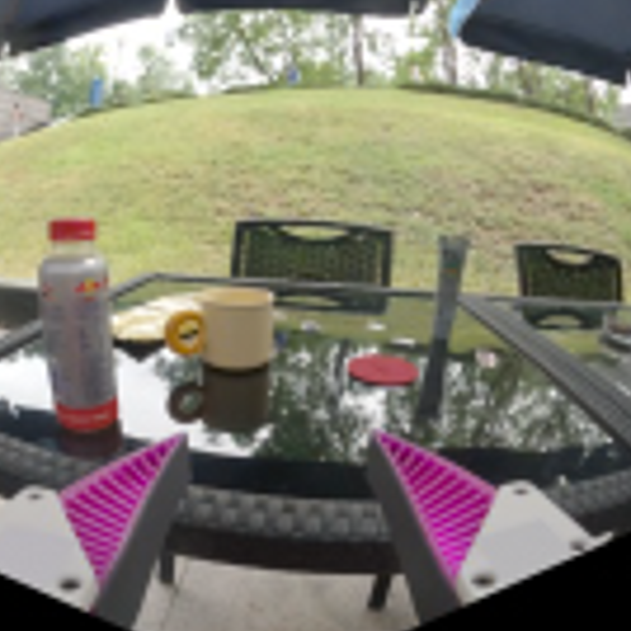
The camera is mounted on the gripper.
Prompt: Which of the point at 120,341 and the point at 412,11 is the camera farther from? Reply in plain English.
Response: I'd go with the point at 412,11.

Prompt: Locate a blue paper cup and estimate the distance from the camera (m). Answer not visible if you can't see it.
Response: not visible

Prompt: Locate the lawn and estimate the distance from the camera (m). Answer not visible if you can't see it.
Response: 355,167, 3.93 metres

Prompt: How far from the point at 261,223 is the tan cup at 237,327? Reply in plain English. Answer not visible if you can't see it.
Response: Estimated: 0.82 metres.

